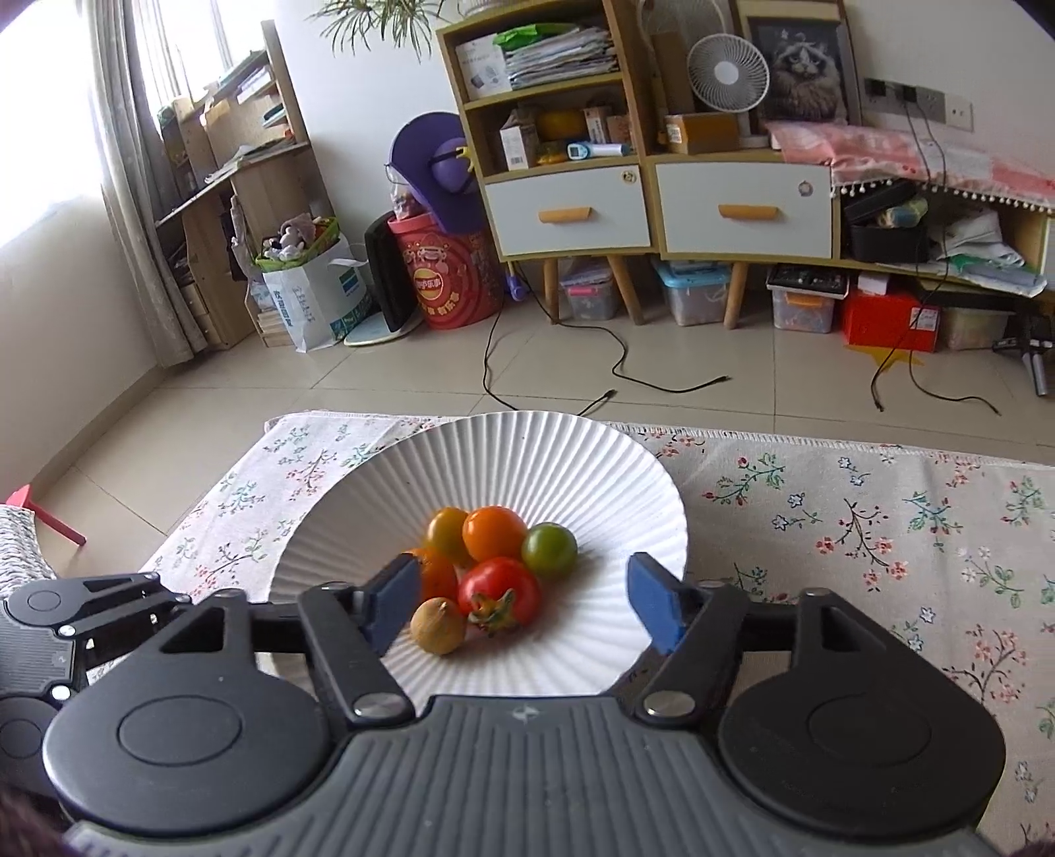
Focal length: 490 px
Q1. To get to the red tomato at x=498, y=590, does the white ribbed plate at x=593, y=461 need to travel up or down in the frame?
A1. down

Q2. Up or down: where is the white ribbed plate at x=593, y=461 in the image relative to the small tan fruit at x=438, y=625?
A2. up

